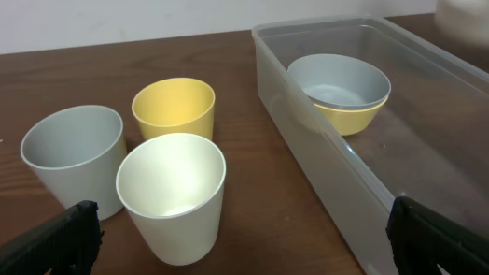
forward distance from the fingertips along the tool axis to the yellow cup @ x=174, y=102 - 21.5 cm
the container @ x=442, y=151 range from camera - 33.9 cm
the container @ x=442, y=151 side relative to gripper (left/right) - Right
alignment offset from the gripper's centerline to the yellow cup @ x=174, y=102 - 6.5 cm to the left, 6.2 cm down
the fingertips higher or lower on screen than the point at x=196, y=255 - Higher
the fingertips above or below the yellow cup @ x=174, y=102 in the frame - Below
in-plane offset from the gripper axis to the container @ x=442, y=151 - 23.1 cm to the right, 12.2 cm down
